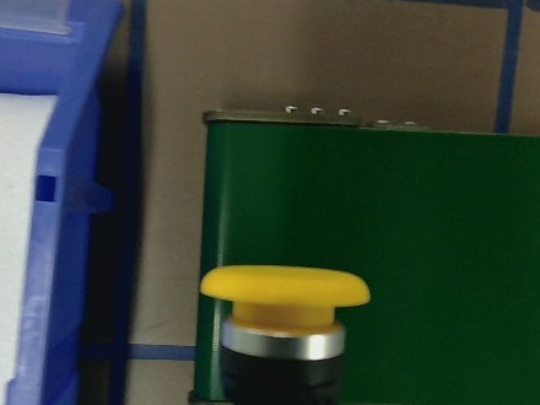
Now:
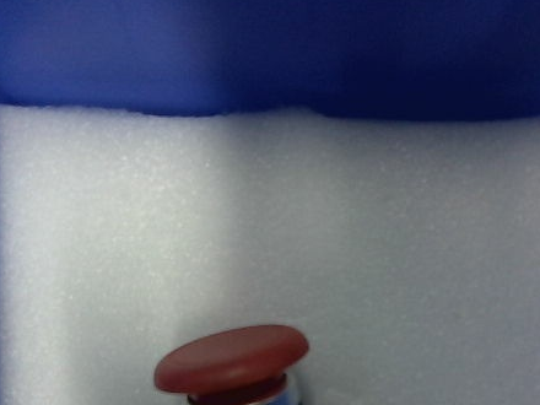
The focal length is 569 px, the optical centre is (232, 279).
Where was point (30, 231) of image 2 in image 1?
out of view
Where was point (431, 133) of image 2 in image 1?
out of view
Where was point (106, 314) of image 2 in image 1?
out of view
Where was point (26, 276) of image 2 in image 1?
out of view
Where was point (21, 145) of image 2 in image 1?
out of view
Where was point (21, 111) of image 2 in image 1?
out of view
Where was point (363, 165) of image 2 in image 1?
out of view
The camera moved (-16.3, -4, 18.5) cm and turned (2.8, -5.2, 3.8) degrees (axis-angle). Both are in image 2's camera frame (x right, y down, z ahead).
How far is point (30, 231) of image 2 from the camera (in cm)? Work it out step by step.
Match in image 1: out of view, so can't triangulate
Estimated depth ≈ 16.0 cm
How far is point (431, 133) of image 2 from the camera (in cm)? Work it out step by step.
Match in image 1: out of view, so can't triangulate
Estimated depth ≈ 15.5 cm
